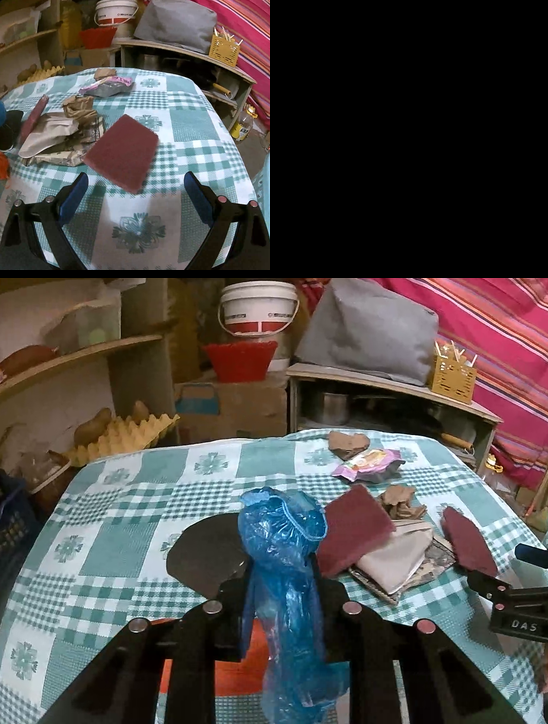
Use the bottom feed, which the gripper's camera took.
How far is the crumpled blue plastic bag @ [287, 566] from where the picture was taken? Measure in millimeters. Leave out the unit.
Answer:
96
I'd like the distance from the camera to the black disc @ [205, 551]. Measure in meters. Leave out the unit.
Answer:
0.168
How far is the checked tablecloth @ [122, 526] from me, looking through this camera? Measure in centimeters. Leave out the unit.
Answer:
24.5
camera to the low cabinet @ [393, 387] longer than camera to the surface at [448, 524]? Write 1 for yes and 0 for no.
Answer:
1
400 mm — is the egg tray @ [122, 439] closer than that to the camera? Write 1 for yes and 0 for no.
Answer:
0
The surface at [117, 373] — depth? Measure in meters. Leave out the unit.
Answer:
0.619
